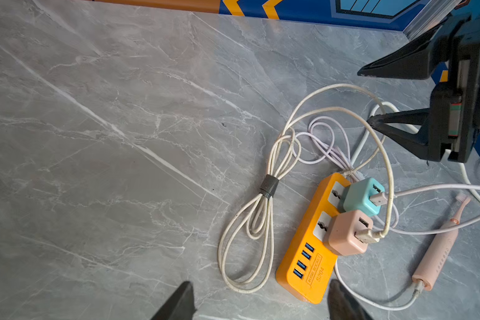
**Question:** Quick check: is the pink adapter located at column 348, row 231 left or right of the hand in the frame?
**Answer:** right

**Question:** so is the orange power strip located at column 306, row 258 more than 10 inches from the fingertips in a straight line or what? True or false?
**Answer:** false

